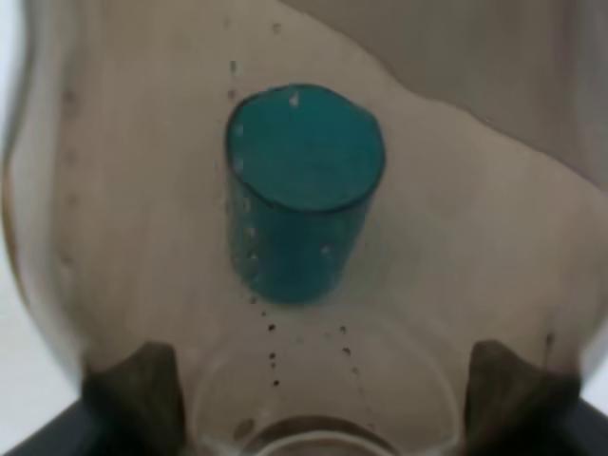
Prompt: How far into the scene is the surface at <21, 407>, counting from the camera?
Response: 10.2 inches.

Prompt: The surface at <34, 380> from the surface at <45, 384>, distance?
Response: 0.2 inches.

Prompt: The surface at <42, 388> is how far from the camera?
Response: 10.4 inches.

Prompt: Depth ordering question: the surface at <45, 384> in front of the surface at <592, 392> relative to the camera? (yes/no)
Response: Yes.

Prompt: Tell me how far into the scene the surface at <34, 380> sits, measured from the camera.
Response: 10.4 inches.

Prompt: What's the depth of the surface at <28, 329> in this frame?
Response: 10.8 inches.

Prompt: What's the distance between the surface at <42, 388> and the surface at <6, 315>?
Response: 1.6 inches.

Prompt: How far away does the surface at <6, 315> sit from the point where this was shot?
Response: 10.8 inches.

